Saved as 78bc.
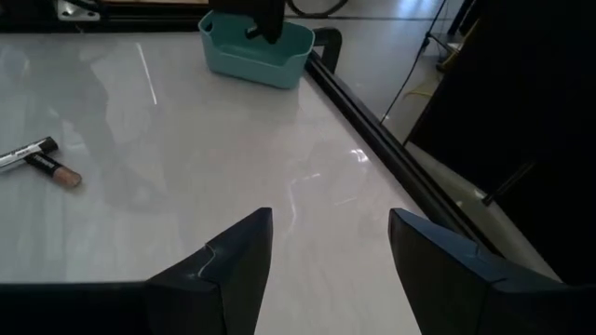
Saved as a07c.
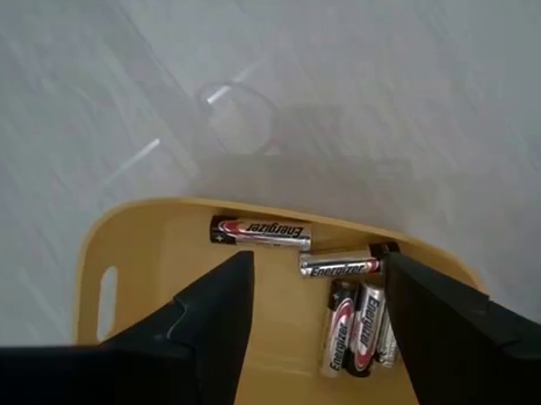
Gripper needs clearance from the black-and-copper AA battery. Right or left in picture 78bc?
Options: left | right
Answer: right
